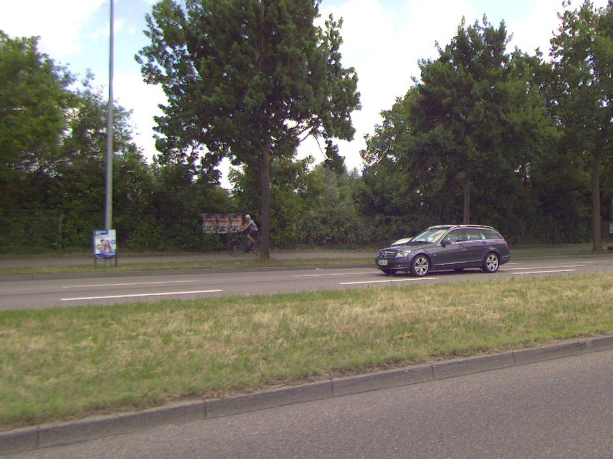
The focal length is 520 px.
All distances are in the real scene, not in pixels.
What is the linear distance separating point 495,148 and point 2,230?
68.1 feet

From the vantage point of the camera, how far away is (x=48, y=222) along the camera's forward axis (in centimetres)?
2222

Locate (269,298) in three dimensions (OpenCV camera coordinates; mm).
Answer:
(-540, 999, 8002)

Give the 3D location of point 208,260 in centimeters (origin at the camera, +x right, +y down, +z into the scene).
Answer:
(-339, 104, 1905)

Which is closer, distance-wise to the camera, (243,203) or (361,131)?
(243,203)

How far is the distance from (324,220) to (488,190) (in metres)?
8.69

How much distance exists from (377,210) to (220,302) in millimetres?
21621

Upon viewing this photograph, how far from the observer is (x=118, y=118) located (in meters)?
22.6

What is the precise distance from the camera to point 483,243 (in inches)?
625

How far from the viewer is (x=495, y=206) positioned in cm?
3178

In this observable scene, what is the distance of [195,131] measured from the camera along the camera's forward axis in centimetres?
1971

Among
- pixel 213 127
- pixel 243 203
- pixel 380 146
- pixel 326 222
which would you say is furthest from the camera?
pixel 380 146

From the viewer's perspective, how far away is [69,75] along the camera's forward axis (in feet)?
70.4

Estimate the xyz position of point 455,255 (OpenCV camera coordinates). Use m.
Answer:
(4.47, 0.74, 15.33)

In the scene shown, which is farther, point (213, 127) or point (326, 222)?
point (326, 222)

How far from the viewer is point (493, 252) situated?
52.1 feet

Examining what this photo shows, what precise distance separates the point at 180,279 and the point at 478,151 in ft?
50.4

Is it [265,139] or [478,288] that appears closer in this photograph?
[478,288]

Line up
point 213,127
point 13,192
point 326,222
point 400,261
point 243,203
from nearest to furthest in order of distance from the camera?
point 400,261 → point 213,127 → point 13,192 → point 243,203 → point 326,222

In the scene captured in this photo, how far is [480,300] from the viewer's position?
733 cm

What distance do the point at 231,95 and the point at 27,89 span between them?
5830 mm

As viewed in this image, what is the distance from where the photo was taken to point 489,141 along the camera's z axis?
2288 cm

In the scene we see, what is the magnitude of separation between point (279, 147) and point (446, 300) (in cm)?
1389
